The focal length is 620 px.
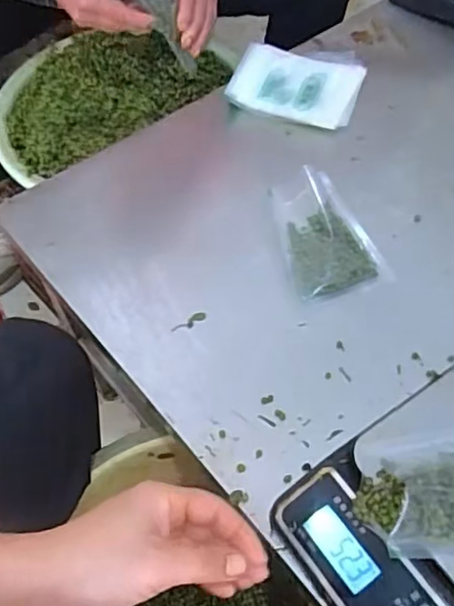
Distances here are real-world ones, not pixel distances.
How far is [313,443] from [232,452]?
6.9cm

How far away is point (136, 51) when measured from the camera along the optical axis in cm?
85.0

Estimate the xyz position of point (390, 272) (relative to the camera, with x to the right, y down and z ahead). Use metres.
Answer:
(0.167, -0.031, 0.626)

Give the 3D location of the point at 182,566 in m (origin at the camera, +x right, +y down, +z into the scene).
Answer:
(-0.026, 0.153, 0.358)

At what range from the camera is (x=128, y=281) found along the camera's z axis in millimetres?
619

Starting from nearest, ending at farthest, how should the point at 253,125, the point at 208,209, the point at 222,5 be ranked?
the point at 208,209, the point at 253,125, the point at 222,5

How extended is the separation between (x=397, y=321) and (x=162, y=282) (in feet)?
0.765

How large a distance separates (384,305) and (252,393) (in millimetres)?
165

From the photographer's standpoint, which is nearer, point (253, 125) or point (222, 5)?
point (253, 125)

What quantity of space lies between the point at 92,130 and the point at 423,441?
58.7cm

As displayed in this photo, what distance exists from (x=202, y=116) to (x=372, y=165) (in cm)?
21.0

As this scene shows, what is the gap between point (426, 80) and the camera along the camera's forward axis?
0.796 meters

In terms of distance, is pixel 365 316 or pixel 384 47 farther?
pixel 384 47

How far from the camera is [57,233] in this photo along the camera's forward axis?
65.9cm

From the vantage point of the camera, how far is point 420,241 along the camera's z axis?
648mm

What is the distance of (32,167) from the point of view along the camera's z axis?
824mm

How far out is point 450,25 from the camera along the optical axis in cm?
85.7

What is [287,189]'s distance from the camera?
0.666m

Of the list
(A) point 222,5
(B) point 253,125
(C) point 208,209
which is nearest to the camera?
(C) point 208,209

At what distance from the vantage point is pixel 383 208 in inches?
26.42

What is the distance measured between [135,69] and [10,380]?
0.505 m

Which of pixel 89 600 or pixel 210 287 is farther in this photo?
pixel 210 287

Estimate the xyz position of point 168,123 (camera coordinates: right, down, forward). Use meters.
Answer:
(-0.071, -0.217, 0.753)
